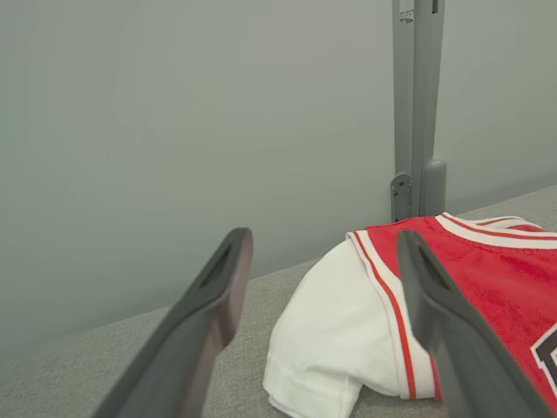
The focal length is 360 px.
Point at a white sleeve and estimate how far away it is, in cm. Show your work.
Position in the image: (330, 352)
Endpoints: (265, 372), (386, 314)
Size in the image = √((386 - 265)² + (372 - 314)²) = 134 px
Physical size ≈ 8.1 cm
Distance = focal length · physical size / size in the image = 360 · 8.1 / 134 = 21.8 cm
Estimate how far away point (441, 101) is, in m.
0.547
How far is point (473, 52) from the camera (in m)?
0.510
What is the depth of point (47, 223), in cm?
50.1
